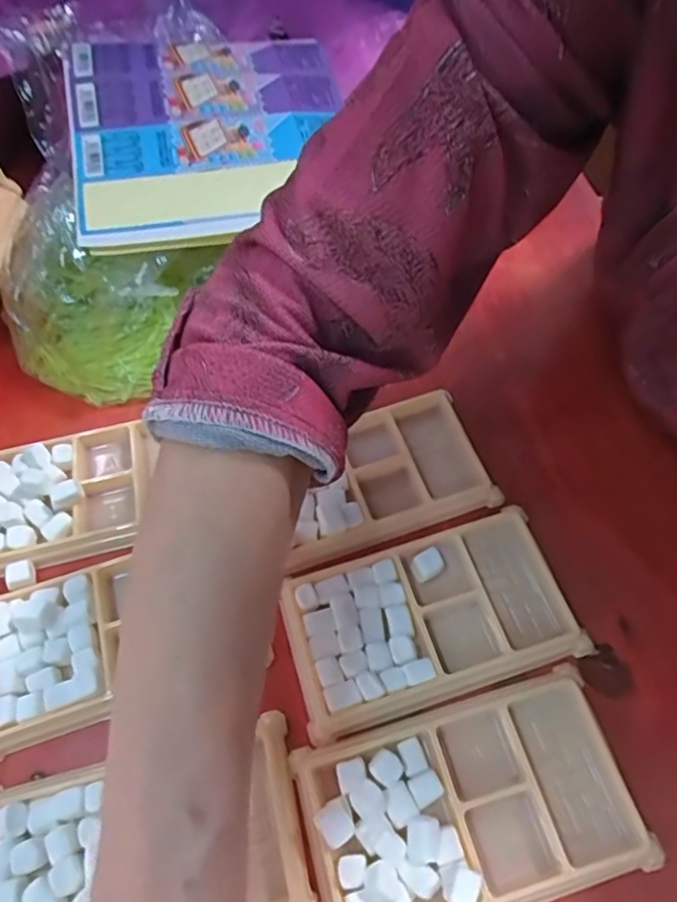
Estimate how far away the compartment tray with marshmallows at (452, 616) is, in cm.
29.3
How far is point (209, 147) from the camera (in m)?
0.372
